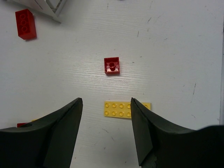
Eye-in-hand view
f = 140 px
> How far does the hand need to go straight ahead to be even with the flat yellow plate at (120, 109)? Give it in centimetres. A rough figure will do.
Approx. 6cm.
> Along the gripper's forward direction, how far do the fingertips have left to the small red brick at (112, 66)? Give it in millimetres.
Approx. 142mm.
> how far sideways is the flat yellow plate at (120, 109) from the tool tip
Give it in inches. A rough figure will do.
1in right.
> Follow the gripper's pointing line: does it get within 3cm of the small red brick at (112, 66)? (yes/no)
No.
